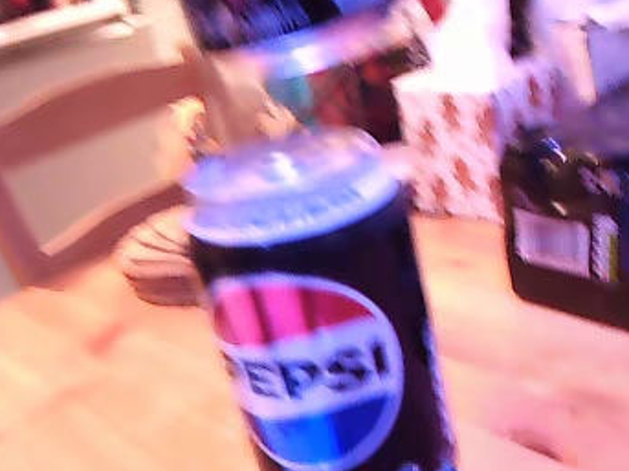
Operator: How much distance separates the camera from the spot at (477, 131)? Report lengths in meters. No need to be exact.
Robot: 0.72 m
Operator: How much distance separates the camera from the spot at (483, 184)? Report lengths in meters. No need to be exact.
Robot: 0.74 m
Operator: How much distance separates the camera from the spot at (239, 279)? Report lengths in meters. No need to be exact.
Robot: 0.22 m
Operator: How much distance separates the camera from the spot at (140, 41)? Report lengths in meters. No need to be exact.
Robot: 2.15 m
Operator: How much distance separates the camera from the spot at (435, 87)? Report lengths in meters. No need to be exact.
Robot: 0.74 m
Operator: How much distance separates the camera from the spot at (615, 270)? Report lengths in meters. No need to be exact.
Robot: 0.52 m
